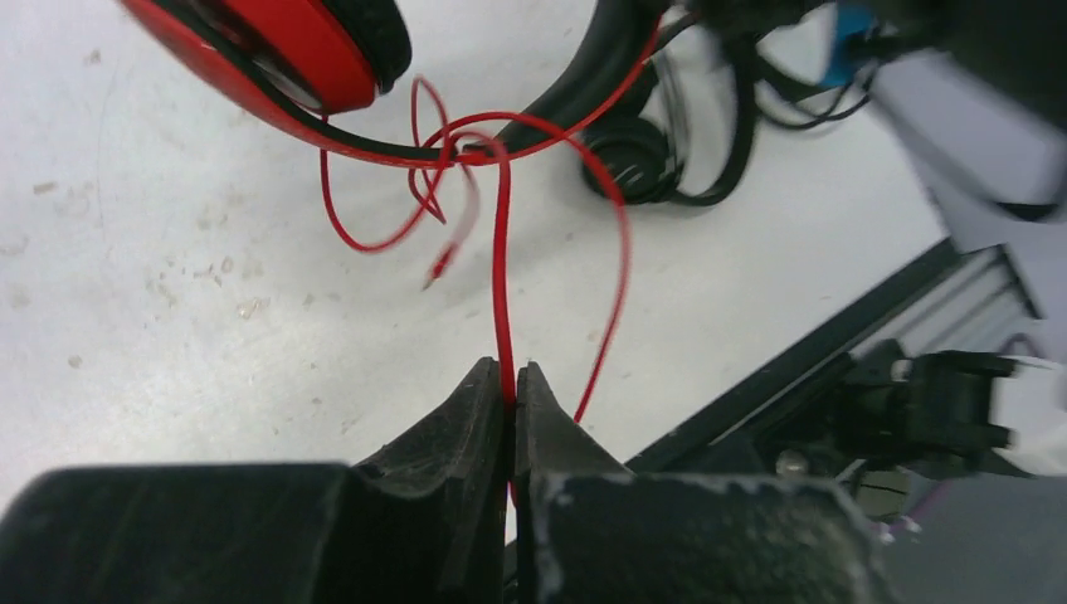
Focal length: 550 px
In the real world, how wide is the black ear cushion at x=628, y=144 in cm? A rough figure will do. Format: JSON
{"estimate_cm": 5}
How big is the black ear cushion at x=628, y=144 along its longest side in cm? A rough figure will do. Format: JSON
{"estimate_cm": 7}
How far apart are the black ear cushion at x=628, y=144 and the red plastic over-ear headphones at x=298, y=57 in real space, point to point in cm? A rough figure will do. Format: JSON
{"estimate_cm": 28}
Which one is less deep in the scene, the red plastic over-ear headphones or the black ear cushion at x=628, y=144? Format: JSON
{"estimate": "red plastic over-ear headphones"}
